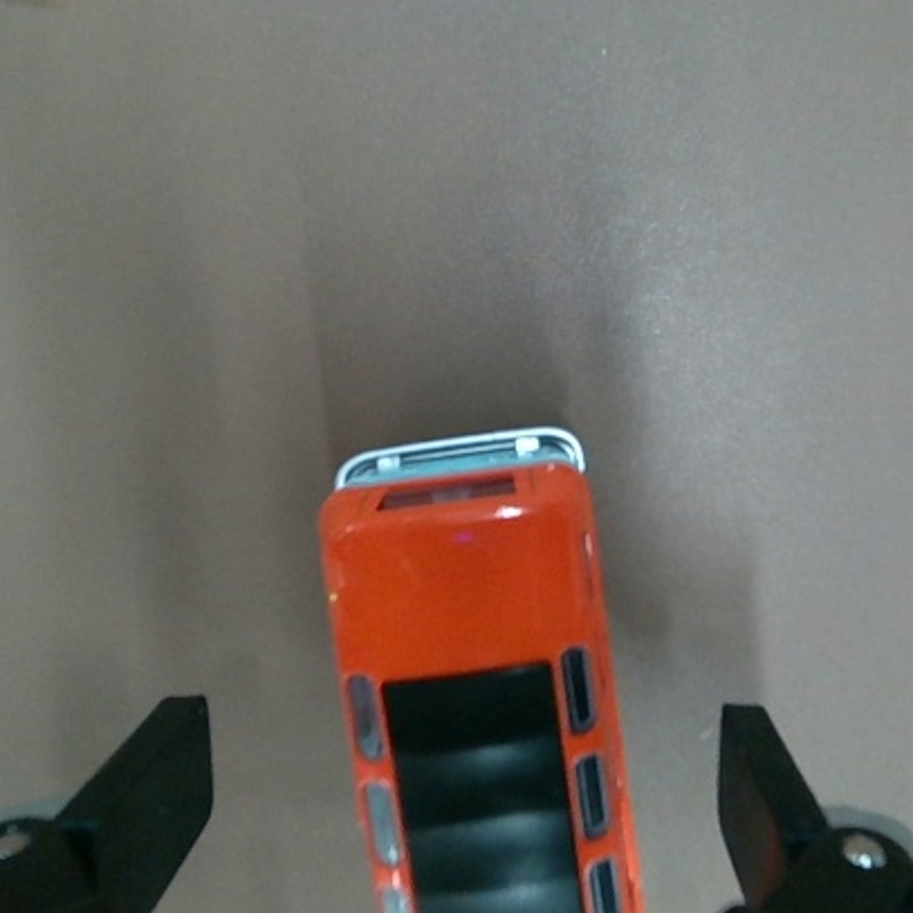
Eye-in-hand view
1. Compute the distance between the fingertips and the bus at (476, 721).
31 mm
